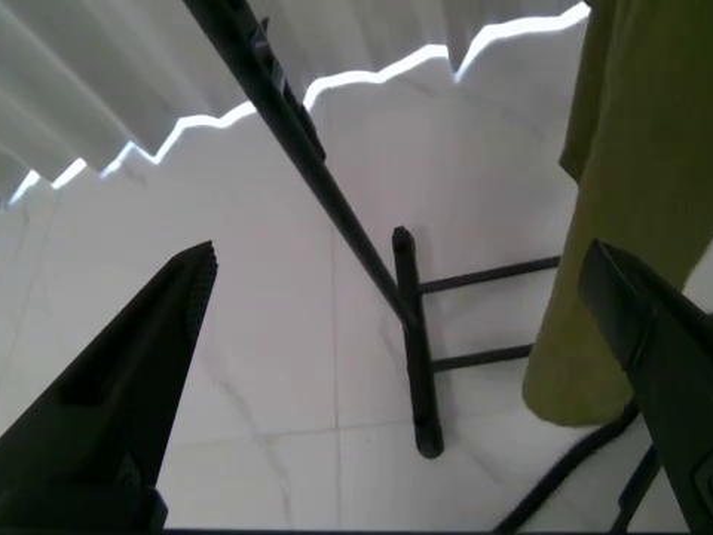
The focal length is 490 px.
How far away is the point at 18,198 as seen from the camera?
4.454 ft

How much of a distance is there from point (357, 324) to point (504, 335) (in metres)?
0.256

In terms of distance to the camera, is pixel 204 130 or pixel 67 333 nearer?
pixel 67 333

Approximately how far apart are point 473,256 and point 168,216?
2.378 ft

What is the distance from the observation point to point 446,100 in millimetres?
1068

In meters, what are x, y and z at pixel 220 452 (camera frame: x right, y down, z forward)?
(-0.236, 0.322, 0.842)

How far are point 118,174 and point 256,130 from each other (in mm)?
403

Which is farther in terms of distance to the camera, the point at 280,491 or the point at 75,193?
the point at 75,193

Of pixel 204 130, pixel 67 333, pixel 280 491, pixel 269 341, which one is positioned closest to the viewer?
pixel 280 491

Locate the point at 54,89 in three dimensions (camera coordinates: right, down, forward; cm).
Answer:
(-70.4, -41.5, 112.8)

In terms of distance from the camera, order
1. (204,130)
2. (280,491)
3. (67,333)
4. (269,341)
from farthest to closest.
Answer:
1. (204,130)
2. (67,333)
3. (269,341)
4. (280,491)

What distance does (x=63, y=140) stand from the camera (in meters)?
1.233

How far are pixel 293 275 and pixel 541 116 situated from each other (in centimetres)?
59.4

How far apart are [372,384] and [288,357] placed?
0.555 feet

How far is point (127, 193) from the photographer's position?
1.241m

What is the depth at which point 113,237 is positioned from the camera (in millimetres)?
1184

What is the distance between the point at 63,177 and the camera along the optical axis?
4.390 feet

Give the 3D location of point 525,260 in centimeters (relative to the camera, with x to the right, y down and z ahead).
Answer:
(29.4, -1.1, 84.3)

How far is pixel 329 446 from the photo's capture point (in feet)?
2.600

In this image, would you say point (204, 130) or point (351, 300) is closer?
point (351, 300)

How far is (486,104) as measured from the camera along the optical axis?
102.9 centimetres

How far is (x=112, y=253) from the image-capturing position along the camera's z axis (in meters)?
1.158

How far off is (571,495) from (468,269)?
0.384 m
